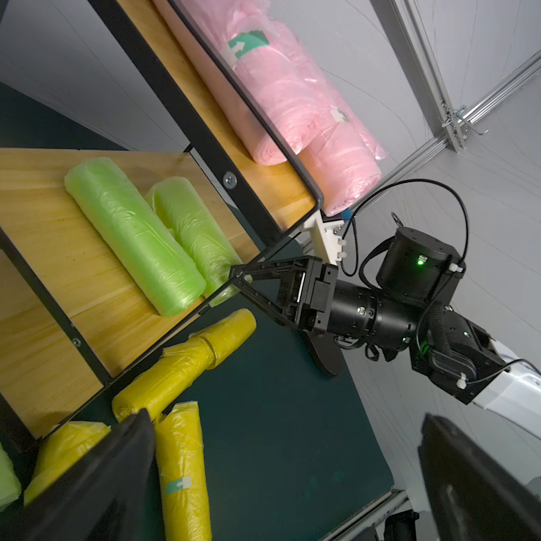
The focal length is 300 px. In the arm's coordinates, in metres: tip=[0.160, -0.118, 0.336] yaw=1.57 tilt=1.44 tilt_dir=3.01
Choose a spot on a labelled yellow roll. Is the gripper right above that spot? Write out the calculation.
Labelled yellow roll: pixel (234, 329)
Spot straight below the gripper: below the image
Offset right in the image ≈ 0.160 m
Offset up in the image ≈ 0.307 m
Image right, in the arm's axes = (cos(yaw), sin(yaw)) = (cos(1.57), sin(1.57)) = (0.001, 1.000)
Image up, in the arm's axes = (-sin(yaw), cos(yaw)) = (-1.000, 0.001)
Move = offset right · image right + offset up · image up = 0.160 · (0.001, 1.000) + 0.307 · (-1.000, 0.001) = (-0.307, 0.160) m
Goal = tip + move = (0.160, -0.118) + (-0.307, 0.160) = (-0.147, 0.042) m
Length of the move = √((-0.307)² + 0.160²) = 0.346 m
Lined up (within 0.02 m)? 0.346 ≥ 0.02, so no
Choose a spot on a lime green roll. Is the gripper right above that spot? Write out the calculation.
Lime green roll: pixel (164, 273)
Spot straight below the gripper: below the image
Offset right in the image ≈ -0.025 m
Offset up in the image ≈ 0.155 m
Image right, in the arm's axes = (cos(yaw), sin(yaw)) = (cos(1.57), sin(1.57)) = (0.001, 1.000)
Image up, in the arm's axes = (-sin(yaw), cos(yaw)) = (-1.000, 0.001)
Move = offset right · image right + offset up · image up = -0.025 · (0.001, 1.000) + 0.155 · (-1.000, 0.001) = (-0.155, -0.025) m
Goal = tip + move = (0.160, -0.118) + (-0.155, -0.025) = (0.005, -0.143) m
Length of the move = √((-0.155)² + (-0.025)²) = 0.157 m
Lined up (within 0.02 m)? 0.157 ≥ 0.02, so no
